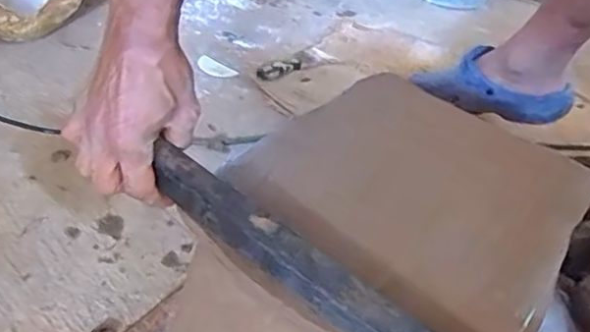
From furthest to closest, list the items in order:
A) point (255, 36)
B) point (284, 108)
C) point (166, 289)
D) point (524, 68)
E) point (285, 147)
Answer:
1. point (255, 36)
2. point (284, 108)
3. point (524, 68)
4. point (166, 289)
5. point (285, 147)

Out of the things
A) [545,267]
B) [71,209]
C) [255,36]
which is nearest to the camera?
[545,267]

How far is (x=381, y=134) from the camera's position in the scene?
58.2 cm

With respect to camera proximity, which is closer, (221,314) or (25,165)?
(221,314)

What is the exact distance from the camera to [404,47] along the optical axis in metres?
1.19

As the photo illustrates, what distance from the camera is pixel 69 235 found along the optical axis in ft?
2.37

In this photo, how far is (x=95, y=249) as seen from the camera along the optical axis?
2.327 ft

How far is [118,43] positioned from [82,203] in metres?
0.39

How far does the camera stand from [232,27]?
1.28 m

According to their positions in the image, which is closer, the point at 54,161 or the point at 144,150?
the point at 144,150

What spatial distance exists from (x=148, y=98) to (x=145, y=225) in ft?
1.19

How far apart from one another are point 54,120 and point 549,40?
735 millimetres

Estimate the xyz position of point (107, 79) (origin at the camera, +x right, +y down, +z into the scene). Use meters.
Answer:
(-0.140, -0.064, 0.430)

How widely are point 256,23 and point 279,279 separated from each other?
3.047 ft

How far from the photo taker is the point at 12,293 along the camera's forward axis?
2.137 ft

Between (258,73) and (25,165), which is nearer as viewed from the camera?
(25,165)

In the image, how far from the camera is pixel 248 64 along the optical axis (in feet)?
3.57

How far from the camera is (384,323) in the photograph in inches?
15.17

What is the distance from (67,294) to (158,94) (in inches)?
13.26

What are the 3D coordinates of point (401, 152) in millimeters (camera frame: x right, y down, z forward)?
(95, -13, 558)

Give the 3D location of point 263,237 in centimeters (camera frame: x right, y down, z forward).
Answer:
(-2.3, 4.9, 42.4)

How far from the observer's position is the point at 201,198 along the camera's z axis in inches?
17.30

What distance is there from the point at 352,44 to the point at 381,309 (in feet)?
2.78
